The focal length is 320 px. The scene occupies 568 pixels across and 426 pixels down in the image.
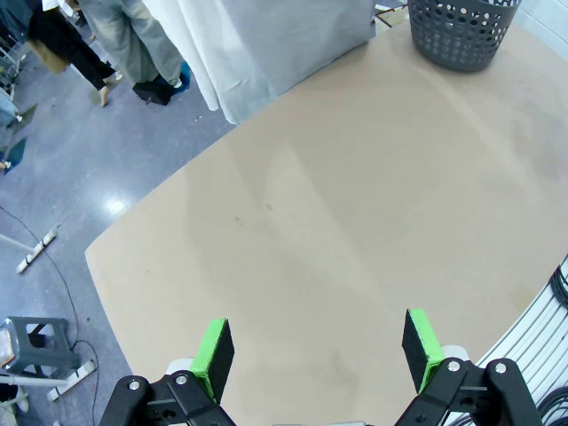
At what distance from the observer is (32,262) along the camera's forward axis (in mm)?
1743

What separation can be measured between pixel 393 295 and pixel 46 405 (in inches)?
85.76

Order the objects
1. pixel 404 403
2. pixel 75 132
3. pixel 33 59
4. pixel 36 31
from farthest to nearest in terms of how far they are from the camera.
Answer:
pixel 33 59 → pixel 75 132 → pixel 36 31 → pixel 404 403

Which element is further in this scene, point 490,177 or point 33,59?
point 33,59

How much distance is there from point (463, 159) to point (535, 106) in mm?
250

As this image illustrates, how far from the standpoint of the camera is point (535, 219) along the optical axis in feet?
1.390

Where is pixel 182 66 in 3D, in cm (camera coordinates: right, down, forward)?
(-70.7, -105.6, 201.1)

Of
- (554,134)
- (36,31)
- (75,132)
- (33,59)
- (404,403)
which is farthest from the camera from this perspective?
(33,59)

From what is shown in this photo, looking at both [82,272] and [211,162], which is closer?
[211,162]

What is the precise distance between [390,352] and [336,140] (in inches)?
14.28

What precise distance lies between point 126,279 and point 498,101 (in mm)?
807

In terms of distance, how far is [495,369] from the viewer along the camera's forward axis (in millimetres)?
73

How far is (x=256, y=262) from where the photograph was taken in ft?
1.663

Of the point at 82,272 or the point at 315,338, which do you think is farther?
the point at 82,272

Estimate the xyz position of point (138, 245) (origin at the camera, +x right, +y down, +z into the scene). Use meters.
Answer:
(-0.273, 0.055, 0.566)

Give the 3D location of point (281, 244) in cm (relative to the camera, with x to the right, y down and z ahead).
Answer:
(-0.2, 4.4, 50.8)

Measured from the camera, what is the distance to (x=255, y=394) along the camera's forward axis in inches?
17.08

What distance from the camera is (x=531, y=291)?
390 millimetres

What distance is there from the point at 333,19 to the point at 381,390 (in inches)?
25.29

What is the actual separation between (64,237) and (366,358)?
2033 mm

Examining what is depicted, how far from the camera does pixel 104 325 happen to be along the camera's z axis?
1479 mm

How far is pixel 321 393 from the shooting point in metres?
0.415

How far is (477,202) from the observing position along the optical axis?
460mm
